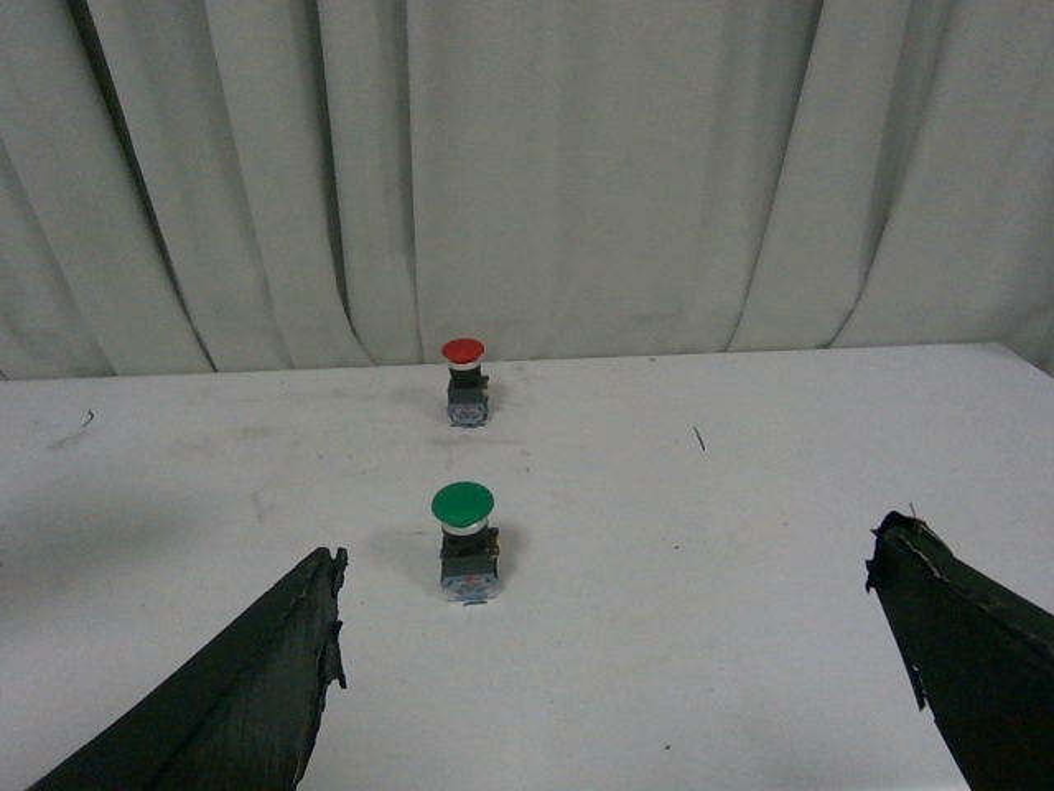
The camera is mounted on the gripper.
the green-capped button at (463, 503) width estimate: 35 millimeters
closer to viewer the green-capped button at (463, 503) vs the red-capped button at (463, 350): The green-capped button
